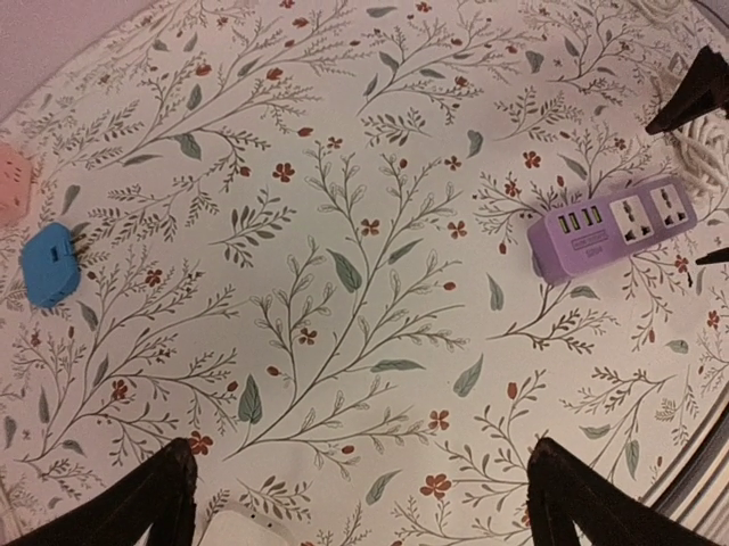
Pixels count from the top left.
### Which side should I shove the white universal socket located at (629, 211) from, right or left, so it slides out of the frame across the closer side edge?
Left.

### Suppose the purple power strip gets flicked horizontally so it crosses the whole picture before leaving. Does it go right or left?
Left.

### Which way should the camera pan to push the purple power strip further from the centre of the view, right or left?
Left.

